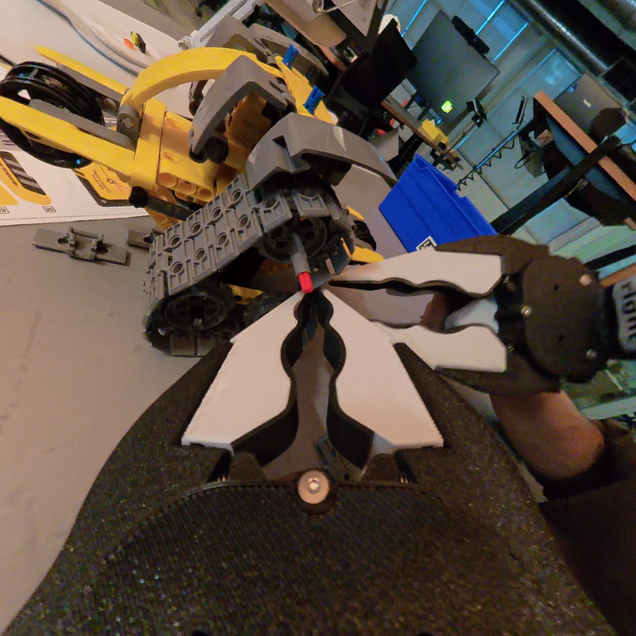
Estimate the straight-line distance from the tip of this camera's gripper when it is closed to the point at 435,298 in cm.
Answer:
10.7

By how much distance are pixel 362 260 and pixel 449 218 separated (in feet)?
1.04

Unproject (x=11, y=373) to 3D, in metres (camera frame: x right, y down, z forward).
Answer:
(-0.123, 0.022, 0.107)

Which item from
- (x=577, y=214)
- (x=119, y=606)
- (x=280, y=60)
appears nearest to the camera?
(x=119, y=606)

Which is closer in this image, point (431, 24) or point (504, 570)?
point (504, 570)

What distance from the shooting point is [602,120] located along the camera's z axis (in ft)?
3.66

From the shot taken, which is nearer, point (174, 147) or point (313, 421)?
point (174, 147)

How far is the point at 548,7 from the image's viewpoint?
3.75 metres

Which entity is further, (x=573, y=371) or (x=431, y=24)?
(x=431, y=24)

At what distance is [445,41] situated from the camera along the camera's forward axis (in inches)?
172.61

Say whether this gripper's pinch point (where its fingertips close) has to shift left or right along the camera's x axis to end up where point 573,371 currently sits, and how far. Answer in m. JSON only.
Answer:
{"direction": "right", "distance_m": 0.143}

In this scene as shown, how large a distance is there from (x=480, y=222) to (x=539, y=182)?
609.8 cm

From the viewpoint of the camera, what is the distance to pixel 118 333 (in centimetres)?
13.7

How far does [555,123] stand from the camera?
4.016 feet

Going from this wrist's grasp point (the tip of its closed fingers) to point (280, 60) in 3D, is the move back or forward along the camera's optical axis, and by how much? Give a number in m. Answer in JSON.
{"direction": "back", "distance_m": 0.029}

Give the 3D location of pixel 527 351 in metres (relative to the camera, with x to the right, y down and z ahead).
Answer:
(0.119, 0.019, 0.151)

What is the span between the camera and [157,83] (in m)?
0.10

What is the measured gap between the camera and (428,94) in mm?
4794

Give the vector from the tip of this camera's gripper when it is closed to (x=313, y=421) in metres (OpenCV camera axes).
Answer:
(-0.003, 0.084, 0.026)

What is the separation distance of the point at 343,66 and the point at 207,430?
2330 mm

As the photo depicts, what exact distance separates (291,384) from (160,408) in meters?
0.04

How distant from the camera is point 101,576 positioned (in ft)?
0.14

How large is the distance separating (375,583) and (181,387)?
0.212 ft

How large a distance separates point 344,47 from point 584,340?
2.57 meters

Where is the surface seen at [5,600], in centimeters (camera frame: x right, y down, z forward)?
(-9.5, 8.6, 8.1)

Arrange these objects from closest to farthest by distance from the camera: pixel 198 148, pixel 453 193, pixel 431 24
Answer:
pixel 198 148 → pixel 453 193 → pixel 431 24

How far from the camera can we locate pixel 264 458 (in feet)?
0.23
